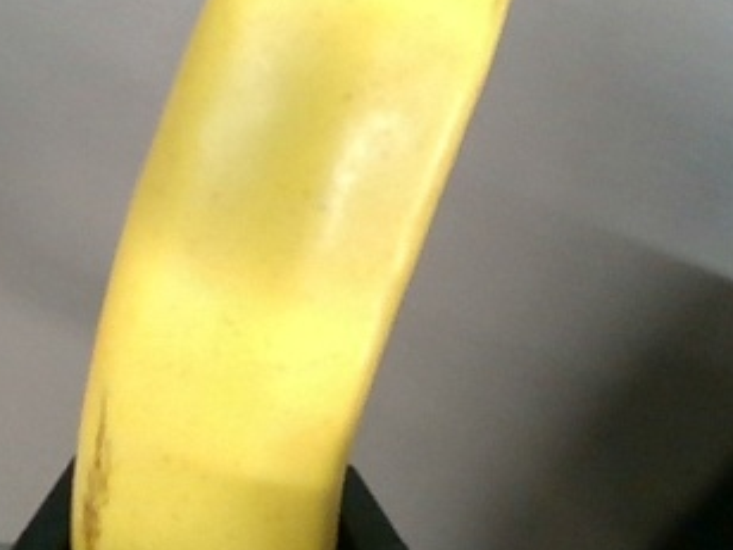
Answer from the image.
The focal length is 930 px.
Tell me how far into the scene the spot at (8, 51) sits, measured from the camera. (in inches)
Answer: 12.7 inches
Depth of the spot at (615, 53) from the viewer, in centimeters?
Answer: 31.1 centimeters
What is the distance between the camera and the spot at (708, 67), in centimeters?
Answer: 31.1 centimeters
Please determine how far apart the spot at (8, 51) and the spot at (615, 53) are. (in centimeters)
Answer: 21.5 centimeters
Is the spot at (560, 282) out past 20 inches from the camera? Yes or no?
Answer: No
